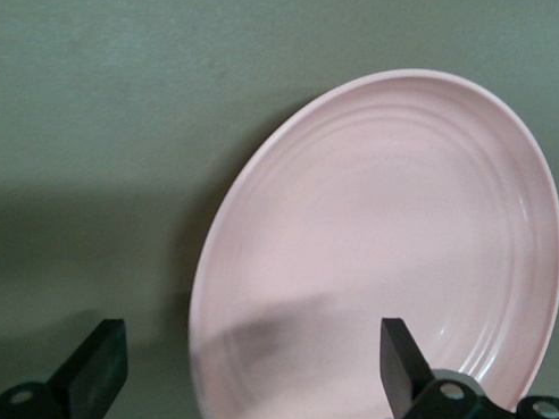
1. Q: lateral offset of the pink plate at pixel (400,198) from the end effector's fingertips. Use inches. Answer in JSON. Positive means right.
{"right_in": 2.7}
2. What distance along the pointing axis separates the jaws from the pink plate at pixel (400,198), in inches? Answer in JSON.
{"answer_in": 2.1}
